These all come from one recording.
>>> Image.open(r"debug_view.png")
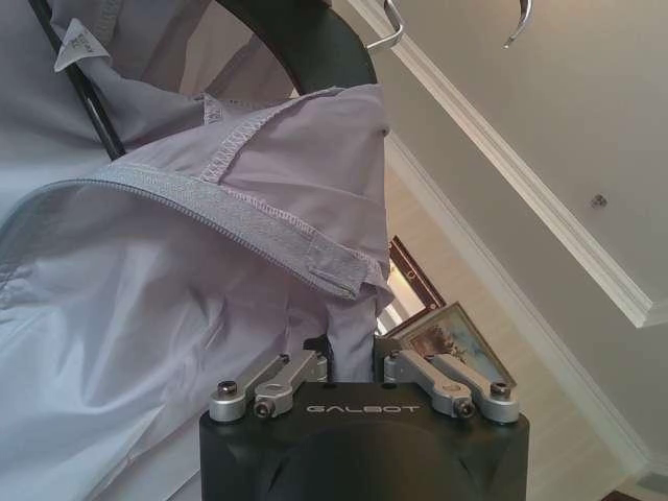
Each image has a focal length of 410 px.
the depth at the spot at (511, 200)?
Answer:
2.9 metres
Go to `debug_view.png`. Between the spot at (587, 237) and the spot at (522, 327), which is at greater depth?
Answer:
the spot at (522, 327)
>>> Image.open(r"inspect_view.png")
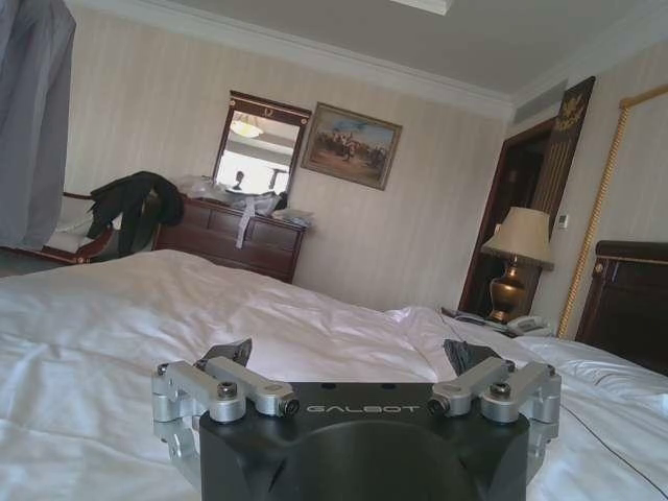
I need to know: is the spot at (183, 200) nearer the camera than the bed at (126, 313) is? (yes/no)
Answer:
no
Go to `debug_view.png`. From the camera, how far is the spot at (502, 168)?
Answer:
2.9 metres
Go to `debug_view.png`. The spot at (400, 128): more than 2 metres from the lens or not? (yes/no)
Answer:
yes
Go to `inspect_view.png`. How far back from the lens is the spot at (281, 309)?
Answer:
1.3 metres
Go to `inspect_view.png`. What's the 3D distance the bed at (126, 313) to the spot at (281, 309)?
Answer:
0.5 metres
